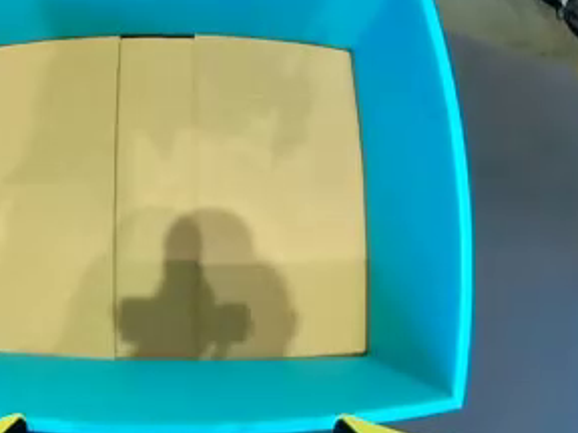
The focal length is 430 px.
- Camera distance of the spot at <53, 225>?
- The depth is 0.302 m.
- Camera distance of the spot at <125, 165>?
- The depth is 0.323 m.
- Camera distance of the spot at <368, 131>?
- The depth is 0.366 m.
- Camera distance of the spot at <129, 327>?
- The depth is 0.309 m.
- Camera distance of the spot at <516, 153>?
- The depth is 0.436 m.
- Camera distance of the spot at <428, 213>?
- The depth is 0.274 m.
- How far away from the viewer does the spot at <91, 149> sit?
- The depth is 0.317 m.
